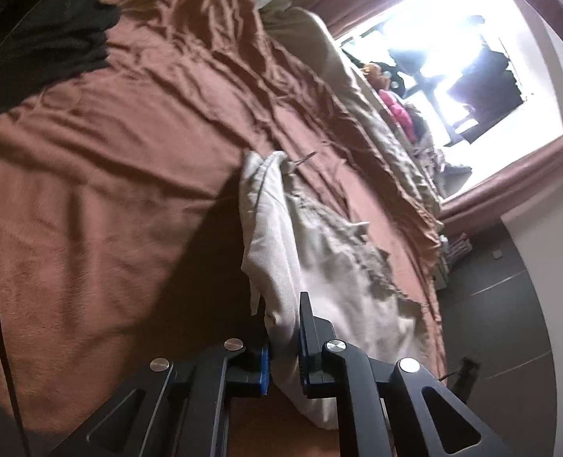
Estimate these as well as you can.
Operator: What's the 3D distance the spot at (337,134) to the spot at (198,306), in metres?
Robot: 0.732
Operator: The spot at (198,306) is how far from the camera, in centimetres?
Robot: 19.8
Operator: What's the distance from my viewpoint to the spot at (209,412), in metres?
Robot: 0.044
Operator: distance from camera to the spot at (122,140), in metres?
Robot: 0.203
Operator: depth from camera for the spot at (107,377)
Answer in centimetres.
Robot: 11.1
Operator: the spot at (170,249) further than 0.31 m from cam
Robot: no
